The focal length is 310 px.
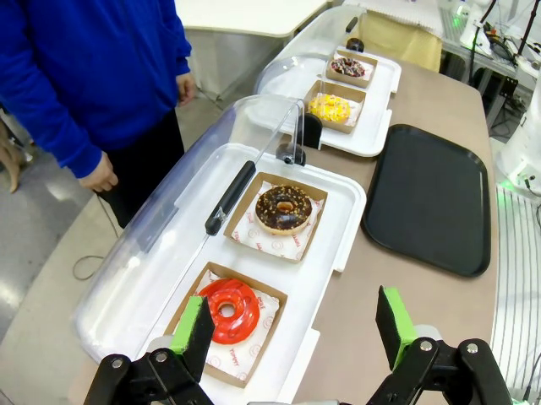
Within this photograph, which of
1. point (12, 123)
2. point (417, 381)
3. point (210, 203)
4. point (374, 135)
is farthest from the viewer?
point (12, 123)

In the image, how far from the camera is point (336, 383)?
14.52 inches

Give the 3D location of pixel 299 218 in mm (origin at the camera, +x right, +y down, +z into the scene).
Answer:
(47, 18, 494)

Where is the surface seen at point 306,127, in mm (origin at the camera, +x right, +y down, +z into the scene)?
(70, -155, 584)

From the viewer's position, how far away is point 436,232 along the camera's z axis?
0.508 m

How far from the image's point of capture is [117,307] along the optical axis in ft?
1.379

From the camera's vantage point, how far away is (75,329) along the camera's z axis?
376 millimetres

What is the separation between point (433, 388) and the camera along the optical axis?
85 mm

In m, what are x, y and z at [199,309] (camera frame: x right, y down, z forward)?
(-0.030, 0.044, 0.124)

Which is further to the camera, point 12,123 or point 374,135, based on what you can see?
point 12,123

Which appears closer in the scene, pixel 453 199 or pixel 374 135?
pixel 453 199

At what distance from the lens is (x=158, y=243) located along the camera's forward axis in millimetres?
491

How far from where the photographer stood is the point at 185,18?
1.103 meters

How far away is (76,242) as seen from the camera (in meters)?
1.498

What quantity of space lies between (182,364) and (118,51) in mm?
652

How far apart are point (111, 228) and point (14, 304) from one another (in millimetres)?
790

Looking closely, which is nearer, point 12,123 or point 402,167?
point 402,167

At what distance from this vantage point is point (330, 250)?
0.484 meters

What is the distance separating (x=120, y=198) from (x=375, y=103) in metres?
0.786

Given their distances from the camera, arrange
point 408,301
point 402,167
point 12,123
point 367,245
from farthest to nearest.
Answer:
point 12,123
point 402,167
point 367,245
point 408,301

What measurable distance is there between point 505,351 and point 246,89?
6.752ft

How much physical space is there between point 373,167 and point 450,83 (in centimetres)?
53.3

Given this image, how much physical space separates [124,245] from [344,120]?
515 mm
